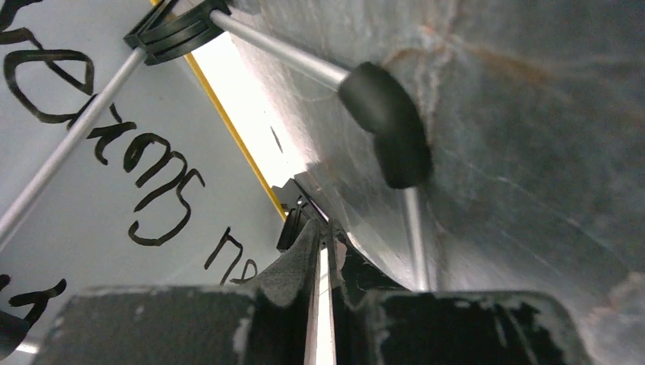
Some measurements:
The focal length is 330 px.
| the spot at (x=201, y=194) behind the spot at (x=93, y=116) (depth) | 0.063 m |
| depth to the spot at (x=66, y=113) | 0.112 m |
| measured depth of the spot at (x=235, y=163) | 0.206 m |
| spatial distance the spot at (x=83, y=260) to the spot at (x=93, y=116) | 0.050 m |
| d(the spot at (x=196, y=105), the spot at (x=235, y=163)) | 0.044 m |
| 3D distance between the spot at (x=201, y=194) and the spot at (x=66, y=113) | 0.074 m |
